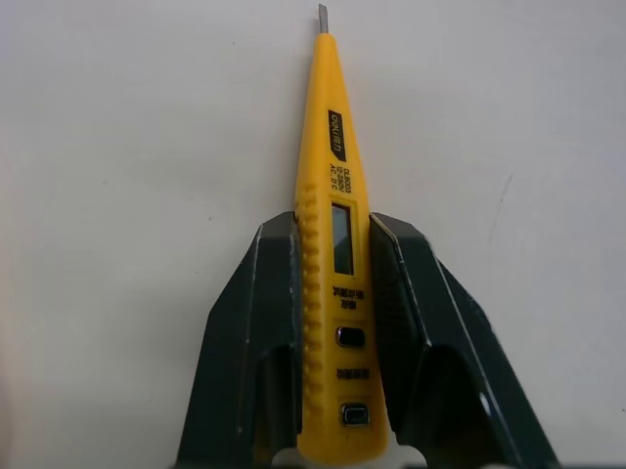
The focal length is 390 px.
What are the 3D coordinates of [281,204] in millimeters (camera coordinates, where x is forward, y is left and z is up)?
(94, 8, 7)

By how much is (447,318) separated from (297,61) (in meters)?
0.086

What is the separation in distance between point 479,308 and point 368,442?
0.034 metres

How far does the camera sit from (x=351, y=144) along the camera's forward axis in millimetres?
98

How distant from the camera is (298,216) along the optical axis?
0.089 m

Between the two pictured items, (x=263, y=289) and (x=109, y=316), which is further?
(x=109, y=316)

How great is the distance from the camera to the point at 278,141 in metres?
0.102

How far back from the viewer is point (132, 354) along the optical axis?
0.082 metres

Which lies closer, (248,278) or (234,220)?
(248,278)

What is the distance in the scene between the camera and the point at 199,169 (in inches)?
3.92

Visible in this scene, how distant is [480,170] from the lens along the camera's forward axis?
0.106 meters

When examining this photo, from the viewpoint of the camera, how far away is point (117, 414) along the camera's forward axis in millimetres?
78

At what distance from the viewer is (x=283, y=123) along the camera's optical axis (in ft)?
0.341

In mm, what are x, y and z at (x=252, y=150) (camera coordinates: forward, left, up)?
(101, 16, 21)

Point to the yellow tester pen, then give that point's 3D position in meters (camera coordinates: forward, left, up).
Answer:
(328,195), at (0.088, -0.004, 0.008)

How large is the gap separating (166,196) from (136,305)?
2.8 centimetres
